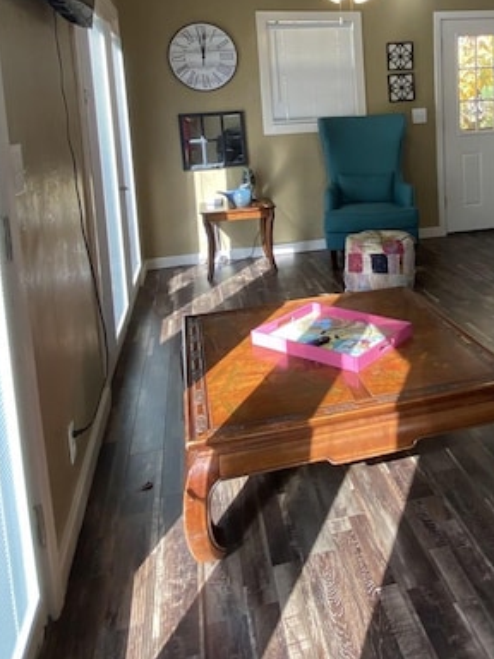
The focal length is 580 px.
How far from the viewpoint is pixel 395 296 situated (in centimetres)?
251

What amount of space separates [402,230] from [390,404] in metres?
2.67

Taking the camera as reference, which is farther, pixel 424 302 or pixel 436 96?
pixel 436 96

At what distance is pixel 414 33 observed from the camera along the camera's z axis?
4.50m

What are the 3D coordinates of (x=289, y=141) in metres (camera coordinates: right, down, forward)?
(0.36, -1.64, 4.81)

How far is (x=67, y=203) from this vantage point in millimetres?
2220

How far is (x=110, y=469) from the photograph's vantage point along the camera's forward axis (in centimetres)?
251

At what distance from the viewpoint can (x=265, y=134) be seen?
4776mm

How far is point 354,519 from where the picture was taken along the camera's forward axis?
2.04 meters

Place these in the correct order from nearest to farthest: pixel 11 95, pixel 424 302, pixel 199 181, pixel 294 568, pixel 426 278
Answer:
pixel 11 95
pixel 294 568
pixel 424 302
pixel 426 278
pixel 199 181

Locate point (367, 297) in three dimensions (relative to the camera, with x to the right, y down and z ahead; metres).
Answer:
(0.54, -0.15, 2.53)

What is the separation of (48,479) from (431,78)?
440 centimetres

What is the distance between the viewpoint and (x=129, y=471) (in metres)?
2.48

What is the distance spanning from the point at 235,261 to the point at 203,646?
3601mm

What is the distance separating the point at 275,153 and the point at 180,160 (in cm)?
80

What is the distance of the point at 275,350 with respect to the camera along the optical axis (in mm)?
2142

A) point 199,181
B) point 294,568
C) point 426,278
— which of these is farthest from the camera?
point 199,181

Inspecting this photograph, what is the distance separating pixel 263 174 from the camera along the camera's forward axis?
16.1ft

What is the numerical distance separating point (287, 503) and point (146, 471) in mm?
588

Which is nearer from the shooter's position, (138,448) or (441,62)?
(138,448)

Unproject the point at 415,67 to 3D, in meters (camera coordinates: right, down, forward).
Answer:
(1.50, -2.32, 4.62)

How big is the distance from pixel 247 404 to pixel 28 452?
1.85 ft

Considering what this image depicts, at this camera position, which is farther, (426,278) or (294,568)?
(426,278)
